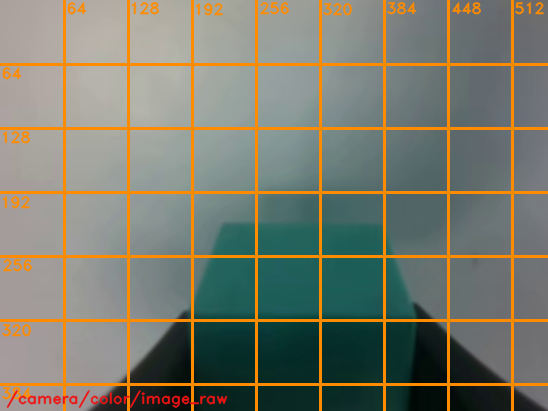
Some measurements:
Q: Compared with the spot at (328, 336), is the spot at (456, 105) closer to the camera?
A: Nope.
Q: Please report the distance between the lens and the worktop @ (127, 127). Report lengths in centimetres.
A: 14.6
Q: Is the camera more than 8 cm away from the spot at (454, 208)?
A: Yep.
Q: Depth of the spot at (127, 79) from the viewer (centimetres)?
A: 14.2
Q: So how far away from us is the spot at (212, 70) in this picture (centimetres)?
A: 14.2
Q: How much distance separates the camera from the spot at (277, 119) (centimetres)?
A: 14.6
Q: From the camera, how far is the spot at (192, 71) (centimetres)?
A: 14.2
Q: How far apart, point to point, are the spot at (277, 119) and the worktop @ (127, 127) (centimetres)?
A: 4.2
